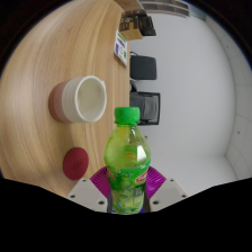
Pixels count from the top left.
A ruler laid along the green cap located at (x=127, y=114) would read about 2.5 centimeters.
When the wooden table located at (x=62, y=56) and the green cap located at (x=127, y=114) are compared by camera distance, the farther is the wooden table.
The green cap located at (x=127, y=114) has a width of 1.7 centimeters.
